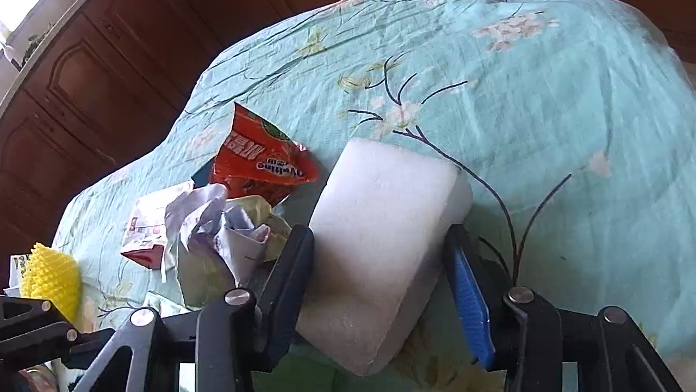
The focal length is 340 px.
For the teal flowered cloth and the red wrapper at (255, 161), which is farther from the camera? Answer: the red wrapper
What would you say the width of the white foam block is? Answer: 0.050m
In this picture, how far from the camera is the white foam block? Answer: 0.113m
